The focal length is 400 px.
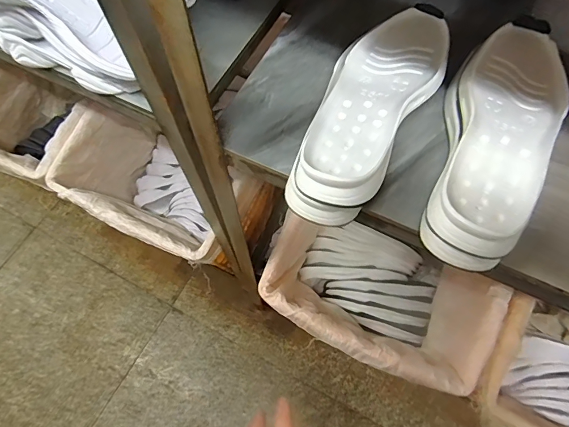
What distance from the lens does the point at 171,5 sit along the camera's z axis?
0.316 m

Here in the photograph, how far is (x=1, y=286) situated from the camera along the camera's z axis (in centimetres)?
139.6

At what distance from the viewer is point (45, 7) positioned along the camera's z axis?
45.2cm

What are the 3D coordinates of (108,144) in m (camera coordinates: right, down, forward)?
(-0.527, -0.207, 1.203)

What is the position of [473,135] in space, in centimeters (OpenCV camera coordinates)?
(20.2, -8.3, 43.0)

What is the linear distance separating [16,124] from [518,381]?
1685 mm

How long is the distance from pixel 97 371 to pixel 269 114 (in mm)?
1156

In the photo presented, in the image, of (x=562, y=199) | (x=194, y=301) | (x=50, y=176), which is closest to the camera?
(x=562, y=199)

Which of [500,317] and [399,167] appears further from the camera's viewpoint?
[500,317]

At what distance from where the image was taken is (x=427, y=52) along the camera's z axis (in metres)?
0.509

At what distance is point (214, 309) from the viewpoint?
4.501 ft

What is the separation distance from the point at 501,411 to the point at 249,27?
815 mm

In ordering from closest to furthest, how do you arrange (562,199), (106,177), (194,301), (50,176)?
1. (562,199)
2. (50,176)
3. (106,177)
4. (194,301)

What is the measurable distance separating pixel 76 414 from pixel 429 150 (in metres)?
1.300

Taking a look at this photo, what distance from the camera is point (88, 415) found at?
123.3 cm

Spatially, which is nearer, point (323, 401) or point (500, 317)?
point (500, 317)

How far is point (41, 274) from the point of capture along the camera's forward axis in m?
1.415

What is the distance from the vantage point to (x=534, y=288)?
0.435 m

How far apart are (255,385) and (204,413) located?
0.575ft

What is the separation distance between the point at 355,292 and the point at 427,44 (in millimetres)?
761

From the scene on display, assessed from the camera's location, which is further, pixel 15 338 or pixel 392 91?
pixel 15 338

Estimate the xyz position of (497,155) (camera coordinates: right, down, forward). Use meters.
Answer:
(0.221, -0.060, 0.419)

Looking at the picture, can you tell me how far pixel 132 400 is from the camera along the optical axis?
4.105 feet
